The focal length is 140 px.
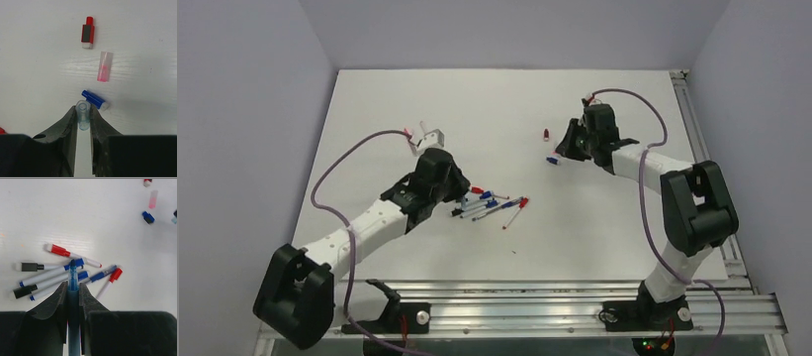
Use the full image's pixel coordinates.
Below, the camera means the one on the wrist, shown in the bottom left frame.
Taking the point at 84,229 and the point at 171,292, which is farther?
the point at 171,292

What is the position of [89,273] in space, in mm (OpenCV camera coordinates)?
(2, 11, 268)

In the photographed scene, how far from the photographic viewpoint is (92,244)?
0.892ft

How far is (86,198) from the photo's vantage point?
10.14 inches

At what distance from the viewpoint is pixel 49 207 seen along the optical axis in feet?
0.737

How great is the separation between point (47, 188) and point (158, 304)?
38.3cm

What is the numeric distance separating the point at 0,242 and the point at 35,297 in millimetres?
94

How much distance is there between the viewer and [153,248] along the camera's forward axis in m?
0.366

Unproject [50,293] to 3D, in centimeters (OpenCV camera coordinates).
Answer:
(-6.4, 4.4, 23.5)

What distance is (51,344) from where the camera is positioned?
6.0 centimetres

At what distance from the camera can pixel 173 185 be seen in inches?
15.25

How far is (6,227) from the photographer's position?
0.195 m

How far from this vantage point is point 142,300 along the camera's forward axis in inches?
14.30

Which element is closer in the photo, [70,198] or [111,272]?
[70,198]

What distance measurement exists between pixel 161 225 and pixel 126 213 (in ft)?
0.405

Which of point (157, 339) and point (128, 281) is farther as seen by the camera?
point (128, 281)

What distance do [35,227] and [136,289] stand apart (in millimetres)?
259
